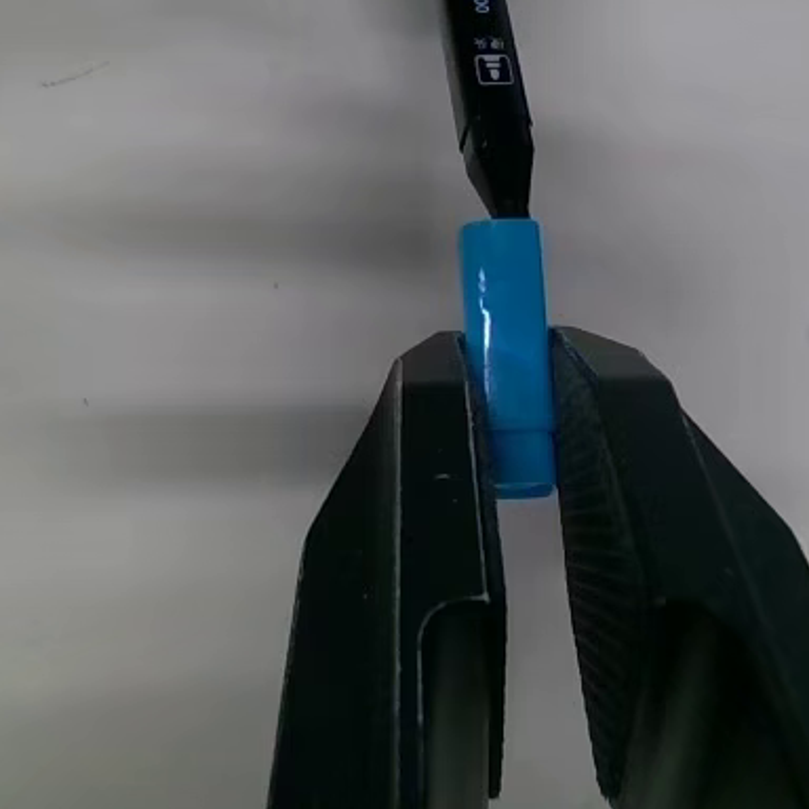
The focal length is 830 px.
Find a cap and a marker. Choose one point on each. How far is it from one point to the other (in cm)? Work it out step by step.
Cap: at (498, 348), depth ≈ 9.6 cm
Marker: at (466, 1), depth ≈ 13.6 cm
Gap across the image ≈ 5.6 cm
Depth gap = 13.6 - 9.6 = 4.0 cm
Total distance = sqrt(gap across the image^2 + depth gap^2) = sqrt(5.6^2 + 4.0^2) = 6.9 cm
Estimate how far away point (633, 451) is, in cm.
6.9
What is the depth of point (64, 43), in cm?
16.9
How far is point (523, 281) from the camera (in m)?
0.099
